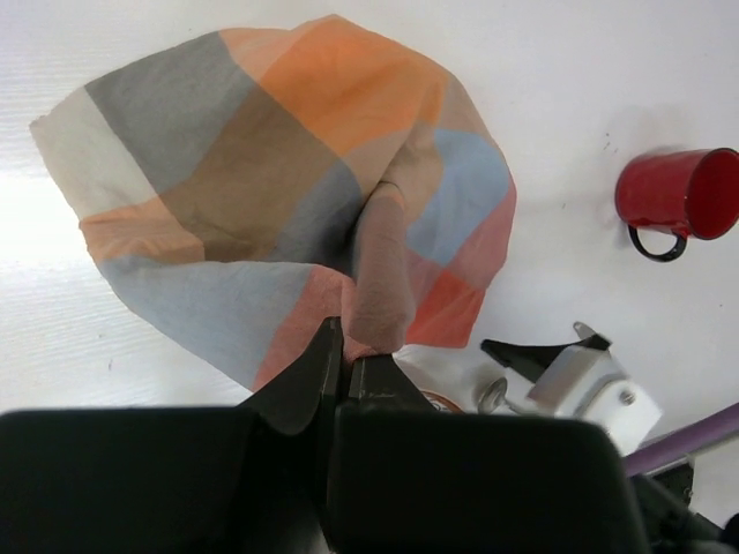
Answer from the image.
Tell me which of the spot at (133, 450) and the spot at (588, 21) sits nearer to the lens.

The spot at (133, 450).

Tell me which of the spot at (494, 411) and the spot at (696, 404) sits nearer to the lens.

The spot at (494, 411).

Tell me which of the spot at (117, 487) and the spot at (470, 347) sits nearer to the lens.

The spot at (117, 487).

